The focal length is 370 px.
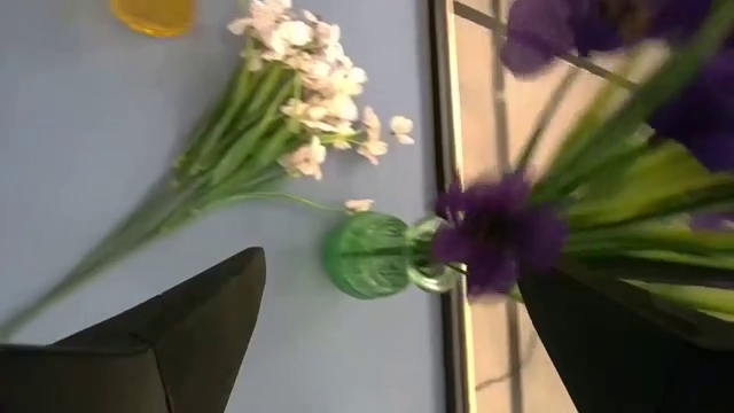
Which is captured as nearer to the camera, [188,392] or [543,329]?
[188,392]

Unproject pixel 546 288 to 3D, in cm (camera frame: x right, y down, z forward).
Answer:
(4.5, 2.1, 9.2)

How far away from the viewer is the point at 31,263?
245mm

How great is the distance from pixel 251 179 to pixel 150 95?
0.102 metres

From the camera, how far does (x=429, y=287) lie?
0.238 metres

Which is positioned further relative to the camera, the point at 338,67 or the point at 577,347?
the point at 338,67

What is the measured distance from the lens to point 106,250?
0.263m

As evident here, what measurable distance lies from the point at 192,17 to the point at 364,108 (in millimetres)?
172

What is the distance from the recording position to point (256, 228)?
319 millimetres

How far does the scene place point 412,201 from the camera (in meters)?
0.401

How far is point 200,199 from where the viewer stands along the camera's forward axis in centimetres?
28.8

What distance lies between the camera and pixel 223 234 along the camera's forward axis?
305mm

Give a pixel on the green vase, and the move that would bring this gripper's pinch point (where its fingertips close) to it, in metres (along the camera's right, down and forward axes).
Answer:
(369, 255), offset (-0.007, 0.020, 0.168)

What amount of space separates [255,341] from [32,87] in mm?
246

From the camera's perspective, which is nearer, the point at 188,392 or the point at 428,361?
the point at 188,392

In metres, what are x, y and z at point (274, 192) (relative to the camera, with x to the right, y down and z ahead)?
(-0.079, -0.010, 0.328)

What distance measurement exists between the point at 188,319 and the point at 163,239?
24.9cm

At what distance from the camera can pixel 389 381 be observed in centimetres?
36.2
